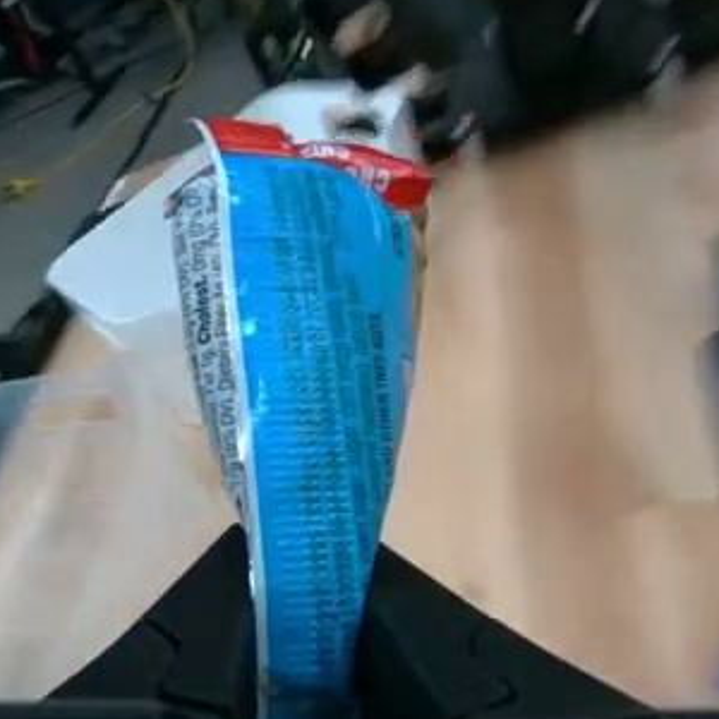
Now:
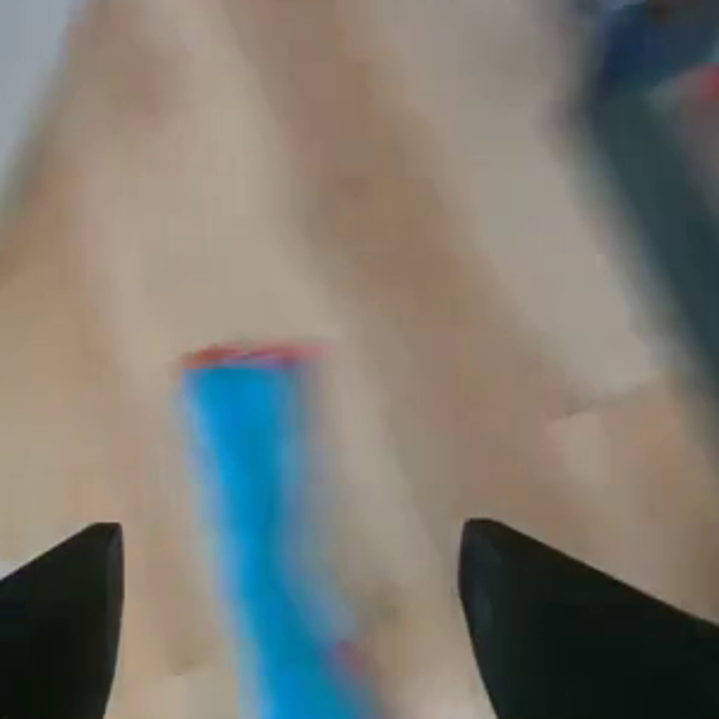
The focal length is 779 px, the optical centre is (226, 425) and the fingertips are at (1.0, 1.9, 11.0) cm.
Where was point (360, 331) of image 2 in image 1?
[520, 447]
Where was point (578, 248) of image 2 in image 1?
[686, 419]
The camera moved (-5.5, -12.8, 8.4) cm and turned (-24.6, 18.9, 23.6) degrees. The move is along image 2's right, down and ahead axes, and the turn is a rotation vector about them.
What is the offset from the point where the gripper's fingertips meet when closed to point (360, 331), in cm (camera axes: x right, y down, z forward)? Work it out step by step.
Same point in image 1: (520, 447)
Lens distortion: small
Without the rotation = (520, 447) rotated by (24.6, -18.9, -23.6) degrees = (182, 35)
Disparity in y = 35 - 331 = -296 px
Pixels from centre = 35 - 425 = -390 px
Depth = (focal length * move down - pixels from centre * move ahead) / disparity = (779 * (-12.8) - (-390) * 8.4) / (-296) = (-9971.2 - (-3276)) / (-296) = -6695.2 / (-296) = 22.6 cm
Right of the camera = (x - centre x) * depth / focal length = (360 - 226) * 22.6 / 779 = 3.9 cm
Down from the camera = (y - centre y) * depth / focal length = (331 - 425) * 22.6 / 779 = -2.7 cm
Offset = (right, down, depth) - fingertips = (3.9, -2.7, 22.6) - (1.0, 1.9, 11.0) = (2.9, -4.6, 11.6) cm
Is that point where the fingertips would close? no
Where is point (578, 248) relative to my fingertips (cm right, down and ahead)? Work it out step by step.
Same point in image 1: (686, 419)
Lens distortion: small
Without the rotation = (686, 419) rotated by (24.6, -18.9, -23.6) degrees = (320, -52)
Disparity in y = -52 - 248 = -300 px
Pixels from centre = -52 - 425 = -477 px
Depth = (focal length * move down - pixels from centre * move ahead) / disparity = (779 * (-12.8) - (-477) * 8.4) / (-300) = (-9971.2 - (-4006.8)) / (-300) = -5964.4 / (-300) = 19.9 cm
Right of the camera = (x - centre x) * depth / focal length = (578 - 226) * 19.9 / 779 = 9.0 cm
Down from the camera = (y - centre y) * depth / focal length = (248 - 425) * 19.9 / 779 = -4.5 cm
Offset = (right, down, depth) - fingertips = (9.0, -4.5, 19.9) - (1.0, 1.9, 11.0) = (8.0, -6.4, 8.9) cm
Is that point where the fingertips would close? no
